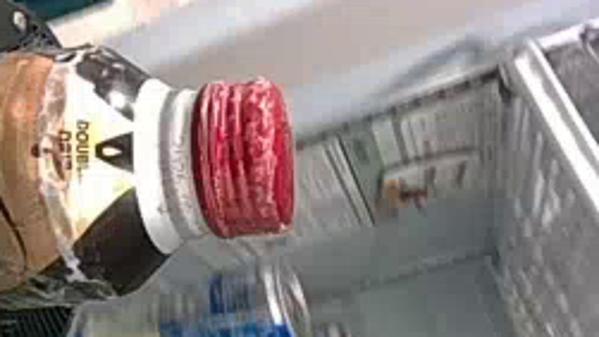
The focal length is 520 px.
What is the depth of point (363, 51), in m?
0.261
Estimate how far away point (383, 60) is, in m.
0.268
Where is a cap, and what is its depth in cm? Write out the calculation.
Location: (244, 156)
Edge pixels: (242, 84), (242, 235)
Apparent size = 235 − 84 = 151 px
True size ≈ 3.4 cm
Depth = focal length × true size / apparent size = 520 × 3.4 / 151 = 11.7 cm
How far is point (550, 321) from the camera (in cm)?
37.4
